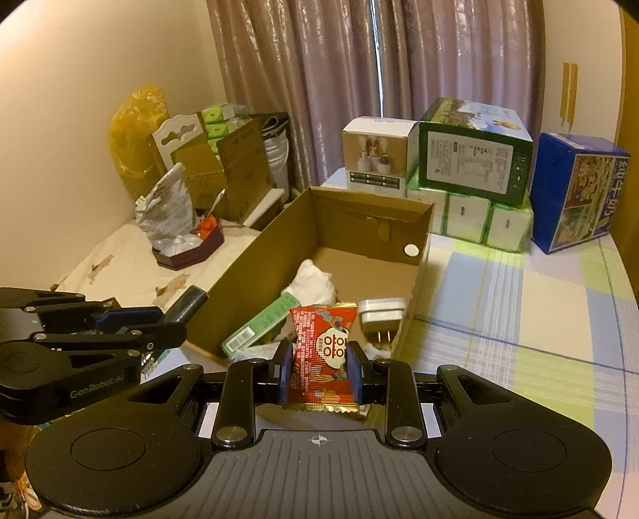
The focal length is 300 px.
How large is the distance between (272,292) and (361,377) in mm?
366

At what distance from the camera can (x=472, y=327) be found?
0.397 meters

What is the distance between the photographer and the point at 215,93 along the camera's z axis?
165.7 cm

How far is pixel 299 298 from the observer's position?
1.438 feet

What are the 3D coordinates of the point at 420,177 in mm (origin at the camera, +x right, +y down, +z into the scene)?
(186, -181, 507)

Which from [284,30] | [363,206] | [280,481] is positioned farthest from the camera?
[284,30]

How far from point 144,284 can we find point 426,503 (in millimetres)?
1189

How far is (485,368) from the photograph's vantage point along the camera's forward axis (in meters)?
0.345

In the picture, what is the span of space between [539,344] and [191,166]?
4.256 feet

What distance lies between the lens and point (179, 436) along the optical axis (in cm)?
5.2

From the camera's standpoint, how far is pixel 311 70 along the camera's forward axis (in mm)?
1330

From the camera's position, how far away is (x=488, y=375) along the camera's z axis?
337mm

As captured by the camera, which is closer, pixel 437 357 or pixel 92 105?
pixel 437 357

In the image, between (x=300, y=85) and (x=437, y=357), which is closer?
(x=437, y=357)

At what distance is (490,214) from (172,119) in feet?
4.789

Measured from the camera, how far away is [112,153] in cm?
120.2

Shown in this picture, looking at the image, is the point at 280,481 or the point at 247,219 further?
the point at 247,219

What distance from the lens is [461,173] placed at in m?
0.459

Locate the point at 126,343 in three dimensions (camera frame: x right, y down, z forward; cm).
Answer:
(-10.8, 3.8, 13.9)

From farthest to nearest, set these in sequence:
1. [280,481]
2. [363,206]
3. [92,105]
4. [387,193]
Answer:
[92,105], [387,193], [363,206], [280,481]

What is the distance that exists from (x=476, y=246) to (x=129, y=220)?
1703 millimetres

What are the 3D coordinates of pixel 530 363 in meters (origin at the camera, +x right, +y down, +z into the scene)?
(0.298, 0.124, 0.332)

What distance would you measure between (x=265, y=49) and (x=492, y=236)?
5.424ft
